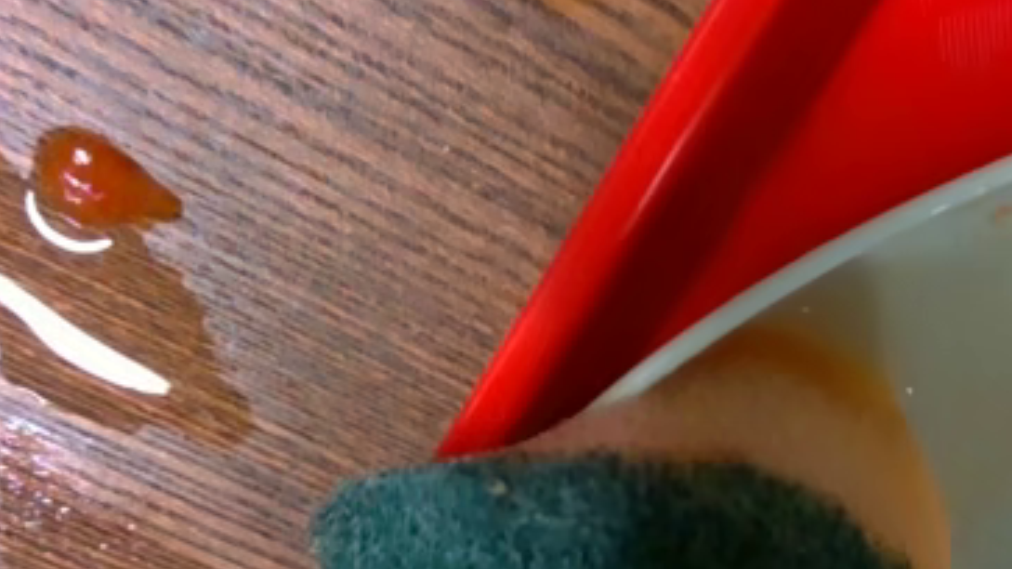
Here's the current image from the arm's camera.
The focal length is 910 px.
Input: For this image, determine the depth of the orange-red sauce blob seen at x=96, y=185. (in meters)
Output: About 0.083 meters
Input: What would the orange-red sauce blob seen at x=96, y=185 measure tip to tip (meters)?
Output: About 0.012 meters
